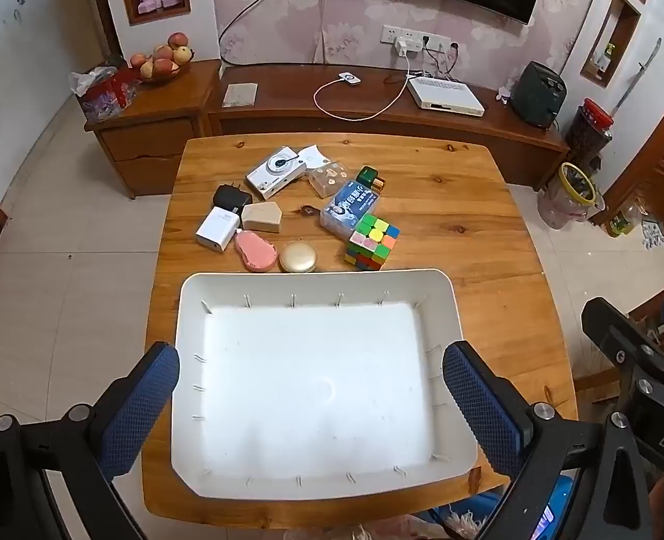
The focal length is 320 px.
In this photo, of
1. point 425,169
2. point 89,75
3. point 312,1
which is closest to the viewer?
point 425,169

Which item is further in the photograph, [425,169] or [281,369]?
[425,169]

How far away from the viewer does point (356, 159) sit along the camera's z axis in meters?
0.549

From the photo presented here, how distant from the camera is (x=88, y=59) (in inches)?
60.98

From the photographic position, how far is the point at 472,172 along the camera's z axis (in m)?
0.575

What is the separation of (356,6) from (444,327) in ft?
4.270

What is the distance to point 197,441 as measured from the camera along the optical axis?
30.7 cm

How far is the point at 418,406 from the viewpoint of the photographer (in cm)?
36.6

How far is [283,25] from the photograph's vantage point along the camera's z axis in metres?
1.038

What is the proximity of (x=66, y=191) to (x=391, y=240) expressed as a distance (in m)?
1.718

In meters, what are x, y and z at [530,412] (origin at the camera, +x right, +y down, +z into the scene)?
(0.057, 0.041, 0.071)

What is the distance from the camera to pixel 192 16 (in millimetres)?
846

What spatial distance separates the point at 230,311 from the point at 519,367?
1.392 ft

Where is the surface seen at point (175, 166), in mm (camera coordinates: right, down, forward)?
(-619, -409, 1100)

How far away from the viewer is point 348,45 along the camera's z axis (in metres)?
1.154

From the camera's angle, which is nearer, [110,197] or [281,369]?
[281,369]

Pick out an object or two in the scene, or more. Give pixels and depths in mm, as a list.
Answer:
- counter (486, 239): 501 mm
- empty white tray (451, 317): 349 mm

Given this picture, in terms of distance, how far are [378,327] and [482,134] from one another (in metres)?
1.173
